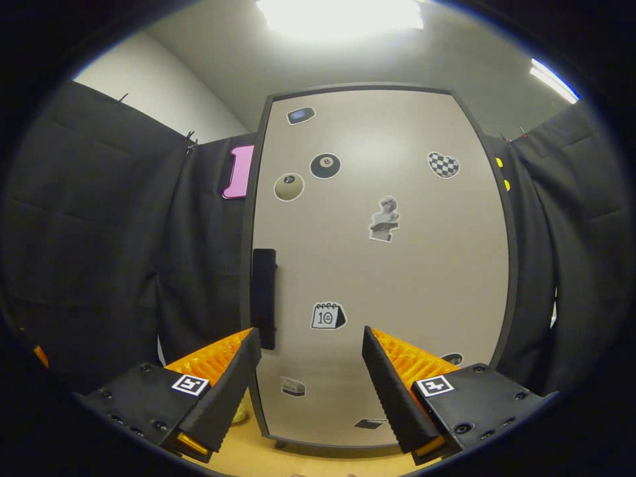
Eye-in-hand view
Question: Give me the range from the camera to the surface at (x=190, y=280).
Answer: ~0.89 meters.

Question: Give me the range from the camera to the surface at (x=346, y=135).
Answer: ~0.28 meters.

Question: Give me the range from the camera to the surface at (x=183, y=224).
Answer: ~0.92 meters.

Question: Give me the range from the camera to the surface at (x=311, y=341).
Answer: ~0.25 meters.

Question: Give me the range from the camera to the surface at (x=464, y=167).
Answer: ~0.23 meters.

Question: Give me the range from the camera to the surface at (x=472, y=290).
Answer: ~0.20 meters.

